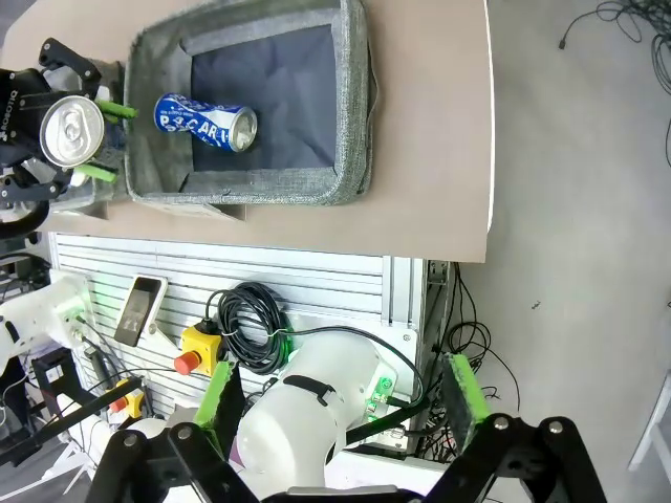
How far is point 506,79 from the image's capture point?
40.10 inches

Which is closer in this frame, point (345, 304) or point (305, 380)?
point (305, 380)

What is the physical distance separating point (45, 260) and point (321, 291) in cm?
251.5

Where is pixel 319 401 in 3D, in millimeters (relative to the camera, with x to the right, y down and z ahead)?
(-20, 168, 421)

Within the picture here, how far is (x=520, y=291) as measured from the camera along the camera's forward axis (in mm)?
1142

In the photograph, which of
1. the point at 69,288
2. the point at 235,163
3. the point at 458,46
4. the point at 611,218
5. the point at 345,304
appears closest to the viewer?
the point at 458,46

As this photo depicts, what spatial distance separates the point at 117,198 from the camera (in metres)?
0.538

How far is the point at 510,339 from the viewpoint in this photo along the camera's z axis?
1185 millimetres

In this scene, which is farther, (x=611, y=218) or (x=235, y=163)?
(x=611, y=218)

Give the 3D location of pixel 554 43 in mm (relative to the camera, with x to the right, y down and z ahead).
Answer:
(695, -688, 928)

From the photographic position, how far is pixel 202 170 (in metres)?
0.458

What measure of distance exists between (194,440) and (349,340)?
479 mm

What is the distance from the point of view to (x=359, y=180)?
0.355m

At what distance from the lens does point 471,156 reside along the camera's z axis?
347 millimetres

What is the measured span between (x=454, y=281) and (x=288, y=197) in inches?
38.70

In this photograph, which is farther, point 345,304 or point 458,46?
point 345,304

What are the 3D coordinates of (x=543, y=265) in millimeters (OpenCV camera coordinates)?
(668, 23, 1097)

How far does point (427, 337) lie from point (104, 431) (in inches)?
34.01

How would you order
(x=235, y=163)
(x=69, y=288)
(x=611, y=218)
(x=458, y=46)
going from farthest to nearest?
(x=611, y=218), (x=69, y=288), (x=235, y=163), (x=458, y=46)

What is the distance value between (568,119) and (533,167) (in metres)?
0.201

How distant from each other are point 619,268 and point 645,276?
11.2 centimetres

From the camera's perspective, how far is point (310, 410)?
15.98 inches

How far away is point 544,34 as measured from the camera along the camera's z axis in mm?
931
